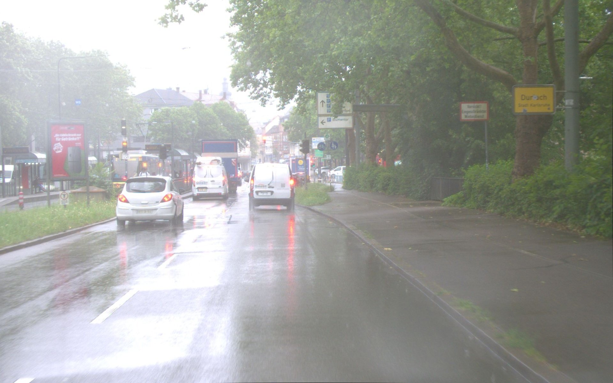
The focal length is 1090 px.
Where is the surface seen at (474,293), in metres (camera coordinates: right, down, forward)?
(2.03, 1.26, 13.06)

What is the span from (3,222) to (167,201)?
5.15 metres

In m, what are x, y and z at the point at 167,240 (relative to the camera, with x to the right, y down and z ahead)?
(-3.83, 1.47, 30.60)

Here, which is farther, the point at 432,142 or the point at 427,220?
the point at 432,142

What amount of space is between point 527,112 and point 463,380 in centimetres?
1729

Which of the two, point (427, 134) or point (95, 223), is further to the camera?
point (427, 134)

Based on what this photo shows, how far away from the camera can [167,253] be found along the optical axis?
100 feet

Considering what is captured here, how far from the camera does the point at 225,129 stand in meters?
78.1

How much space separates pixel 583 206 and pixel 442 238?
9.67 ft

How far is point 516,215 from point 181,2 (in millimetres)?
10679

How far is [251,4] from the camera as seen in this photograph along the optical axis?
199 feet

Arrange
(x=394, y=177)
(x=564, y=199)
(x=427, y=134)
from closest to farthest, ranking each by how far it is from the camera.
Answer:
(x=564, y=199) < (x=427, y=134) < (x=394, y=177)

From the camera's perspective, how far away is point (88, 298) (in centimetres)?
3605

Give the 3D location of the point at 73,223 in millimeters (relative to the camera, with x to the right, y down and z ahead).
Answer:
(-5906, 907, 27955)

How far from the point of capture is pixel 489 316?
10600mm

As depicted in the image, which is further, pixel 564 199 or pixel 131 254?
pixel 131 254

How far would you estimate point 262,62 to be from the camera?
7658cm

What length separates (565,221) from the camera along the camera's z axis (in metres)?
24.8

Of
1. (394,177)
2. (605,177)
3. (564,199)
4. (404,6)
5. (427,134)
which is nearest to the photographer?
(605,177)

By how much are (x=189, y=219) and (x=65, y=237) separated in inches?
313

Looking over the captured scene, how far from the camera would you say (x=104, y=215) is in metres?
33.2

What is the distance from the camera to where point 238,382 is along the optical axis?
7.86 metres

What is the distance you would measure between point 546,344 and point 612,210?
11791mm
